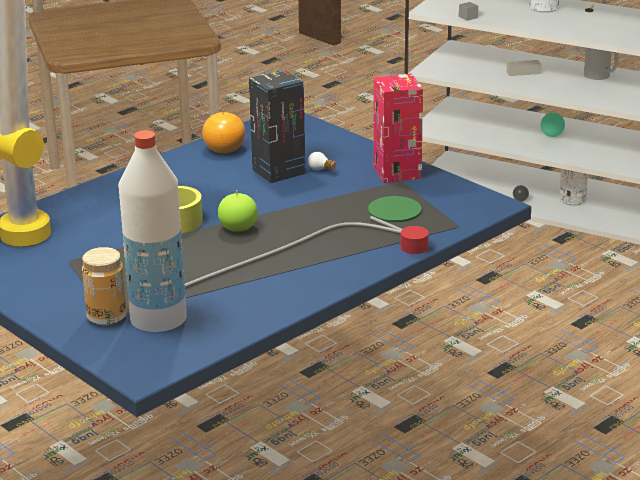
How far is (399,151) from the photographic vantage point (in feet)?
9.043

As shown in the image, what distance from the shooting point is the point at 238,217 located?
2579 mm

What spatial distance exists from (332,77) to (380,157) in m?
2.081

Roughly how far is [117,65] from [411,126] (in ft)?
4.063

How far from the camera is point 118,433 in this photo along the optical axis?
3.130 metres

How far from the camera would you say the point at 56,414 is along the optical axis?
3194 mm

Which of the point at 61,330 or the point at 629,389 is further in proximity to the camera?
the point at 629,389

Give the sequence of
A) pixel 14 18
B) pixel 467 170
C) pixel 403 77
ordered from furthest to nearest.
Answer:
pixel 467 170 → pixel 403 77 → pixel 14 18

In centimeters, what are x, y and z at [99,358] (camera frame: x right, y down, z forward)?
(-32.9, 17.7, 226.9)

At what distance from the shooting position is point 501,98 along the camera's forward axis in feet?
15.268

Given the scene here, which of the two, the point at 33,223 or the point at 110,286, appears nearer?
the point at 110,286

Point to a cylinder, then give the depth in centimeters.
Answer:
[414,240], 252.7 centimeters

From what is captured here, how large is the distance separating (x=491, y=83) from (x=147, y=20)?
2.990 ft

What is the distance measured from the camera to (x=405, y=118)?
2728 mm

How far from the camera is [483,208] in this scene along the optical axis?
268.3 cm

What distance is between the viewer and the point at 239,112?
4.590m

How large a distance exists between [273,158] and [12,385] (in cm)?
91.3

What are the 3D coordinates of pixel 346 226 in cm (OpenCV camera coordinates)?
(4.6, -2.3, 262.6)
